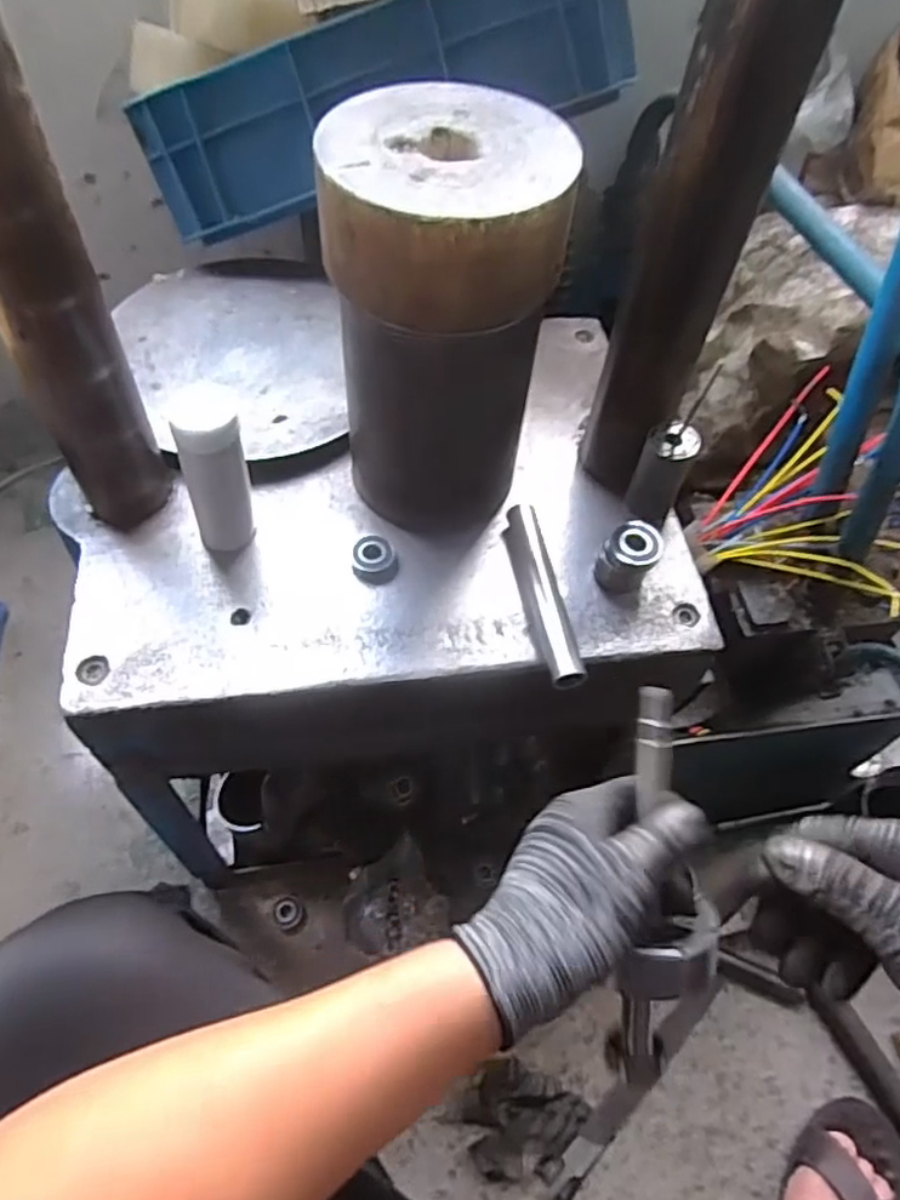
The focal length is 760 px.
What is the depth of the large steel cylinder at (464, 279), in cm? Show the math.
Opposite edges: (442, 81), (481, 525)
Actual size ≈ 30.4 cm
Size in the image = √((481 - 442)² + (525 - 81)²) = 446 px
Distance from the camera = focal length × actual size / size in the image = 760 × 30.4 / 446 = 51.8 cm
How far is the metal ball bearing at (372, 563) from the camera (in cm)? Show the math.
Opposite edges: (375, 535), (375, 585)
Actual size ≈ 3.8 cm
Size in the image = 585 - 535 = 50 px
Distance from the camera = focal length × actual size / size in the image = 760 × 3.8 / 50 = 57.8 cm
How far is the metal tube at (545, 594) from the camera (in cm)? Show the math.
Opposite edges: (512, 506), (569, 686)
Actual size ≈ 13.8 cm
Size in the image = √((569 - 512)² + (686 - 506)²) = 189 px
Distance from the camera = focal length × actual size / size in the image = 760 × 13.8 / 189 = 55.5 cm
